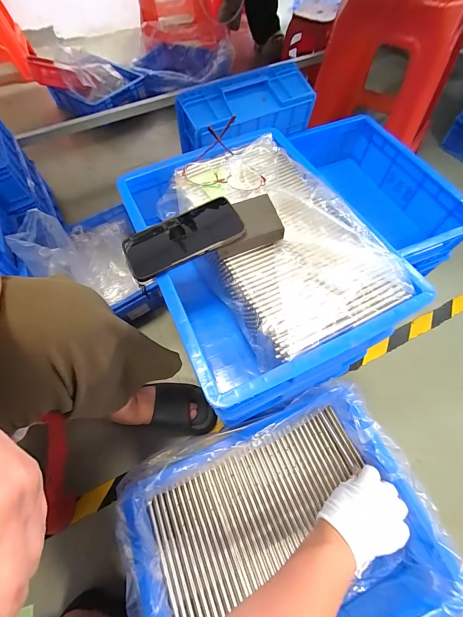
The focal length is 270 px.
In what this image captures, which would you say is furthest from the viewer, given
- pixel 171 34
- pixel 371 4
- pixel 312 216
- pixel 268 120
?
pixel 171 34

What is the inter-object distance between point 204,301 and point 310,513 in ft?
1.29

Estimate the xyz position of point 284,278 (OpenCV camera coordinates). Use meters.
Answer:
(0.073, -0.041, 0.368)

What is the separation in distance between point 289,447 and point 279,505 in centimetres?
9.3

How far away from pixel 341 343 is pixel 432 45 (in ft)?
2.76

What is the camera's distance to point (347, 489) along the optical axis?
0.39 metres

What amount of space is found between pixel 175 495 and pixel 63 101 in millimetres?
1542

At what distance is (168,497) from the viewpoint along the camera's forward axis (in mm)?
442

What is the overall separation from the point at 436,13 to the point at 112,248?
3.048 ft

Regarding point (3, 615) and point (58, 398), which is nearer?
point (3, 615)

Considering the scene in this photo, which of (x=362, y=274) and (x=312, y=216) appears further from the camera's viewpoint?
(x=312, y=216)

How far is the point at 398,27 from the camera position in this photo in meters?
0.77

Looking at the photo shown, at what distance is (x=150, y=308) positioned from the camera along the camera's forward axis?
76.8 cm

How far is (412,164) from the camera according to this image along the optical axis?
2.013 ft

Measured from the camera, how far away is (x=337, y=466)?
1.534 ft

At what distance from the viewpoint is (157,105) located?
1.07 m

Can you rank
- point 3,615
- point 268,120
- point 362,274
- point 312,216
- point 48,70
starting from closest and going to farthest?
point 3,615 → point 362,274 → point 312,216 → point 268,120 → point 48,70

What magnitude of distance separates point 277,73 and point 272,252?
516 mm

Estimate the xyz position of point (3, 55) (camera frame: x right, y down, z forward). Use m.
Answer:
(-1.018, -1.128, 1.203)

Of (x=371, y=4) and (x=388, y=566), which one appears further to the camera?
(x=371, y=4)

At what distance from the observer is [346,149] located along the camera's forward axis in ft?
2.41

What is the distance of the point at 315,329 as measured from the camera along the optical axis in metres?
0.32

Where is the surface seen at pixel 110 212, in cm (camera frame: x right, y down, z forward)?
(-36.9, -29.2, 82.0)
